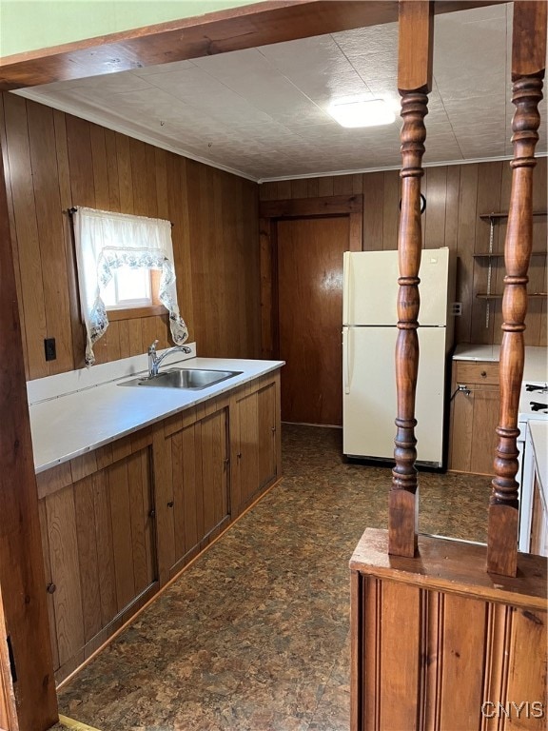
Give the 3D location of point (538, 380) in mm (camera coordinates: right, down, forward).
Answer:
(1542, 86, 3152)

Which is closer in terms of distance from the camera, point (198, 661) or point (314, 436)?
point (198, 661)

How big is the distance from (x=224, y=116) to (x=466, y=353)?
7.65 ft

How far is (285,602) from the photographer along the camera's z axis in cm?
245

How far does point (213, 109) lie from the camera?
113 inches

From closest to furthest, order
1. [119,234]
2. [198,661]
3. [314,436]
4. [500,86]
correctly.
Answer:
[198,661] → [500,86] → [119,234] → [314,436]

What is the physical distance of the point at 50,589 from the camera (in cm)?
189

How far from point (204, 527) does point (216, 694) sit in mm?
1042

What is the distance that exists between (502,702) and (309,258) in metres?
4.25

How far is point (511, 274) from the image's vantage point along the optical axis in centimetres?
105

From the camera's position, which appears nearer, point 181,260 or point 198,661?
point 198,661

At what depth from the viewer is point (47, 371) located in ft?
8.80

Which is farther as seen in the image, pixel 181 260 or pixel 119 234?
pixel 181 260

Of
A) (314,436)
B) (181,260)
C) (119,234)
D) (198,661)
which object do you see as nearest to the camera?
(198,661)

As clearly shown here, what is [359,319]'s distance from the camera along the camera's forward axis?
404 cm

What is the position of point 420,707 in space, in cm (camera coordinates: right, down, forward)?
(32, 74, 117)

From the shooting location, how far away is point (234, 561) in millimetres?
2809

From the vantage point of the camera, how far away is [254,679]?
199 centimetres

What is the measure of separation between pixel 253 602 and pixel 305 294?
316cm

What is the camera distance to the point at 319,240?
4.95m

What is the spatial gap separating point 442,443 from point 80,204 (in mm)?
2886

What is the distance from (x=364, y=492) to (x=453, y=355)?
3.93 ft

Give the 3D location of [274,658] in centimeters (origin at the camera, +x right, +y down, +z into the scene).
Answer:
(0, 113, 209)
